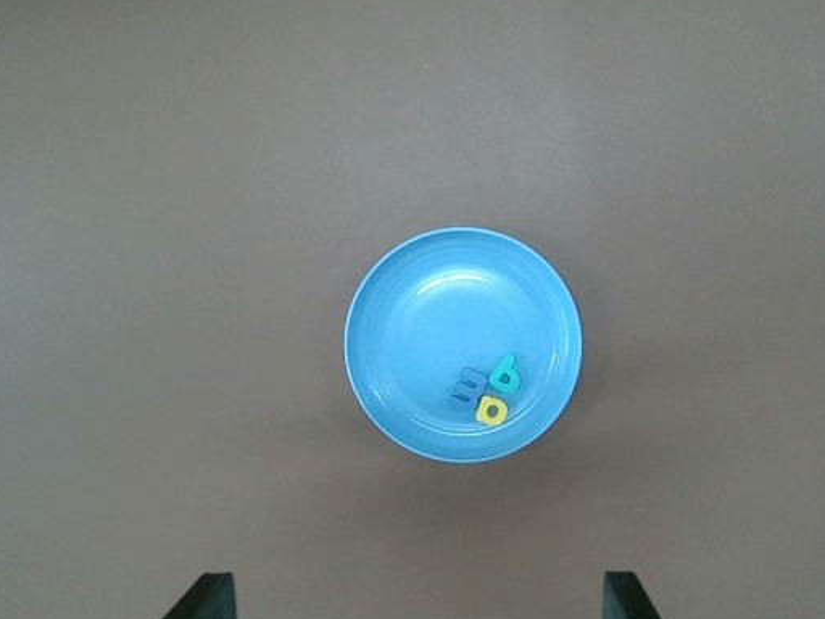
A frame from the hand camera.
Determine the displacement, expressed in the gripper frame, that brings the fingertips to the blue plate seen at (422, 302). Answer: left 2.3 centimetres, up 7.1 centimetres and forward 37.7 centimetres
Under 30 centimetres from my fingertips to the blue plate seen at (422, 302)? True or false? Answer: false
